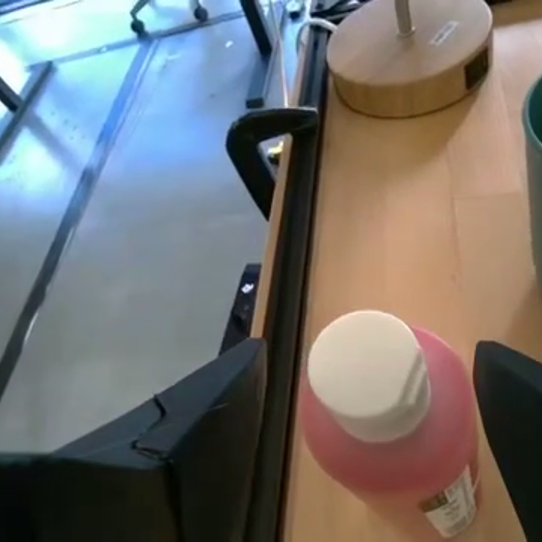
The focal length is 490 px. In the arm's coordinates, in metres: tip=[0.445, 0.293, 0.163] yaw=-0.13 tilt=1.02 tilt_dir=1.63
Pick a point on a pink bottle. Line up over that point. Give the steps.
Pink bottle: at (383, 407)
Where the gripper would land: (371, 366)
Offset right in the image ~ 0.002 m
Offset up in the image ~ -0.009 m
Image right, in the arm's axes = (cos(yaw), sin(yaw)) = (cos(-0.13), sin(-0.13)) = (0.992, -0.130)
Image up, in the arm's axes = (-sin(yaw), cos(yaw)) = (0.130, 0.992)
Move = offset right * image right + offset up * image up = 0.002 * (0.992, -0.130) + (-0.009) * (0.130, 0.992) = (0.001, -0.009) m
Target = tip + move = (0.445, 0.293) + (0.001, -0.009) = (0.446, 0.284) m
Distance to move = sqrt(0.001**2 + (-0.009)**2) = 0.009 m
Lined up to begin with (within 0.02 m)? 0.009 < 0.02, so yes
